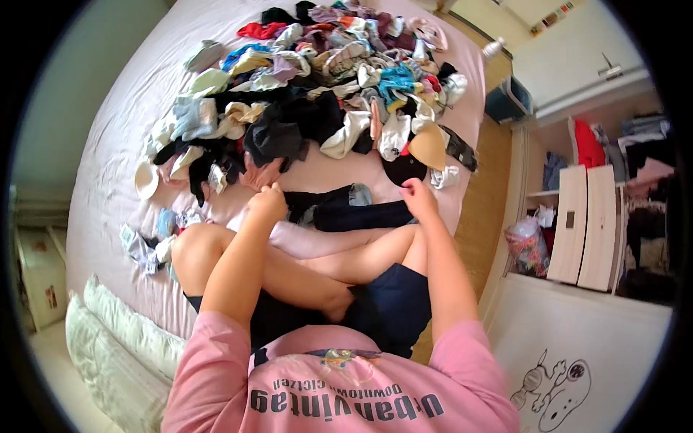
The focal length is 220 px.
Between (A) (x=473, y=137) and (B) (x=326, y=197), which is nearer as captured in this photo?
(B) (x=326, y=197)

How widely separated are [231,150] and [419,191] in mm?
456

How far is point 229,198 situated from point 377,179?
386 mm

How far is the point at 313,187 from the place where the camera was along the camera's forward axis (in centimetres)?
53.6

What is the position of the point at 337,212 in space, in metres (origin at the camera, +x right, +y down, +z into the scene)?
(-0.020, -0.026, 0.524)

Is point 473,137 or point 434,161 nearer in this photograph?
point 434,161

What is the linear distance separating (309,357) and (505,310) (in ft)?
3.590

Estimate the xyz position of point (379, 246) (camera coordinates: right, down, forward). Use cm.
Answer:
(7.6, 5.2, 49.3)

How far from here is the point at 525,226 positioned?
32.09 inches

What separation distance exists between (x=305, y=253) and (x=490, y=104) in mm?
1302

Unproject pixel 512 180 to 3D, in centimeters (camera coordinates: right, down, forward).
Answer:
(96.0, -24.7, 99.3)

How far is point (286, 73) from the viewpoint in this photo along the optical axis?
41.3cm

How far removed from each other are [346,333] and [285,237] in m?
0.270

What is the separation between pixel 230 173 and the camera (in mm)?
493

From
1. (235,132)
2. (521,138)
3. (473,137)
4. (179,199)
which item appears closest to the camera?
(235,132)

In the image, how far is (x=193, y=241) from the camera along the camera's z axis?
0.325 meters

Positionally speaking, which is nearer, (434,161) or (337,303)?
(337,303)

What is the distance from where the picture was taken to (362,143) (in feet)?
1.710

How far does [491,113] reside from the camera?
1006mm

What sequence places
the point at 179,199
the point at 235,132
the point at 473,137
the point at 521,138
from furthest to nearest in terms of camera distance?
1. the point at 521,138
2. the point at 473,137
3. the point at 179,199
4. the point at 235,132

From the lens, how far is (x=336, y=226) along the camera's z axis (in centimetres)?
52.6

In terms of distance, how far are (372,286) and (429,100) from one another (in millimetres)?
498

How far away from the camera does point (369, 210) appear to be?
22.05 inches
